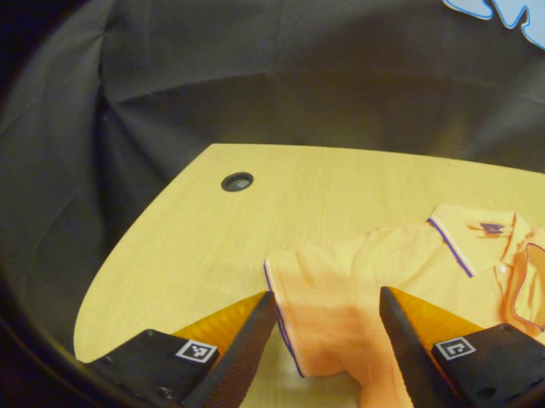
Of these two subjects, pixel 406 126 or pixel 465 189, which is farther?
pixel 406 126

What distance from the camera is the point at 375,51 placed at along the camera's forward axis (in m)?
0.274

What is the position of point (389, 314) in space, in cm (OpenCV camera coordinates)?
(6.3, 7.6, 10.5)

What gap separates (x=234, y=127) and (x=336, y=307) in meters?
0.440

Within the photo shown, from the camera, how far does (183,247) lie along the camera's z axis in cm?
28.1

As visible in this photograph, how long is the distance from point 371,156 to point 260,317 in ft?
1.270

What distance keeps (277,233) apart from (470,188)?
33.9 cm

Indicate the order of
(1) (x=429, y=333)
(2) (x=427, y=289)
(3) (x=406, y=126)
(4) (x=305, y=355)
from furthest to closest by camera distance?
(3) (x=406, y=126)
(2) (x=427, y=289)
(4) (x=305, y=355)
(1) (x=429, y=333)

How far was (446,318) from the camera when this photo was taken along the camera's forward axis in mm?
77

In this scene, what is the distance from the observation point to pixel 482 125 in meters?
0.279

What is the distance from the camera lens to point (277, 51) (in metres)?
0.329

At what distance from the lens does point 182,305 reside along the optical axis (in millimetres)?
214

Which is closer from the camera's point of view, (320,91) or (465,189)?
(465,189)

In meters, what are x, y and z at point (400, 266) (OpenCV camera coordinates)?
(0.134, 0.080, 0.209)

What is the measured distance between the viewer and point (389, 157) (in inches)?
15.32

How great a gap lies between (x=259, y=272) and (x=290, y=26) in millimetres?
441

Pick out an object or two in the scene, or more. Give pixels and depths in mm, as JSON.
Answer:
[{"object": "orange shirt", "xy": [411, 265], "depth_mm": 205}]

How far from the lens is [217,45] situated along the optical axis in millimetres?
346
